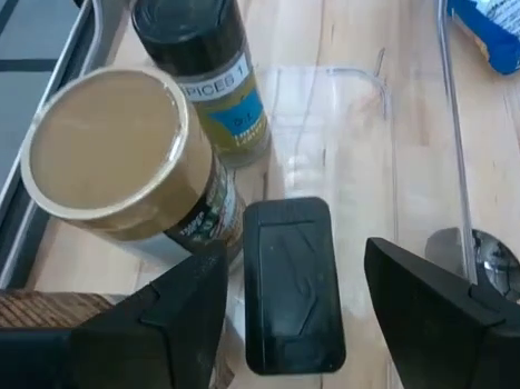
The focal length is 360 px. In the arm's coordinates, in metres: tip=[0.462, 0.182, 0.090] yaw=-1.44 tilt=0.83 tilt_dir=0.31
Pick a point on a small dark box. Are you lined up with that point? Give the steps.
Small dark box: at (292, 280)
Spot straight below the gripper: (306, 263)
Gap right in the picture ≈ -0.005 m
Gap up in the picture ≈ -0.005 m
Picture right, in the arm's axes = (cos(yaw), sin(yaw)) = (cos(-1.44), sin(-1.44)) = (0.130, -0.991)
Picture up, in the arm's axes = (-sin(yaw), cos(yaw)) = (0.991, 0.130)
Move = gap right × picture right + gap up × picture up = -0.005 × (0.130, -0.991) + (-0.005) × (0.991, 0.130) = (-0.006, 0.004) m
Goal = tip + move = (0.462, 0.182) + (-0.006, 0.004) = (0.456, 0.186) m
Distance to move = √((-0.006)² + 0.004²) = 0.007 m
Lined up (within 0.02 m)? 0.007 < 0.02, so yes
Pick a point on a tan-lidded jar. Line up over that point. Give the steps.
Tan-lidded jar: at (124, 156)
Spot straight below the gripper: (306, 263)
Gap right in the picture ≈ -0.051 m
Gap up in the picture ≈ 0.028 m
Picture right, in the arm's axes = (cos(yaw), sin(yaw)) = (cos(-1.44), sin(-1.44)) = (0.130, -0.991)
Picture up, in the arm's axes = (-sin(yaw), cos(yaw)) = (0.991, 0.130)
Move = gap right × picture right + gap up × picture up = -0.051 × (0.130, -0.991) + 0.028 × (0.991, 0.130) = (0.021, 0.054) m
Goal = tip + move = (0.462, 0.182) + (0.021, 0.054) = (0.483, 0.236) m
Distance to move = √(0.021² + 0.054²) = 0.058 m
Lined up to begin with (within 0.02 m)? 0.058 ≥ 0.02, so no
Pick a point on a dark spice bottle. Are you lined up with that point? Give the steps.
Dark spice bottle: at (203, 71)
Spot straight below the gripper: (306, 263)
Gap right in the picture ≈ -0.039 m
Gap up in the picture ≈ 0.085 m
Picture right, in the arm's axes = (cos(yaw), sin(yaw)) = (cos(-1.44), sin(-1.44)) = (0.130, -0.991)
Picture up, in the arm's axes = (-sin(yaw), cos(yaw)) = (0.991, 0.130)
Move = gap right × picture right + gap up × picture up = -0.039 × (0.130, -0.991) + 0.085 × (0.991, 0.130) = (0.079, 0.050) m
Goal = tip + move = (0.462, 0.182) + (0.079, 0.050) = (0.541, 0.232) m
Distance to move = √(0.079² + 0.050²) = 0.093 m
Lined up (within 0.02 m)? 0.093 ≥ 0.02, so no
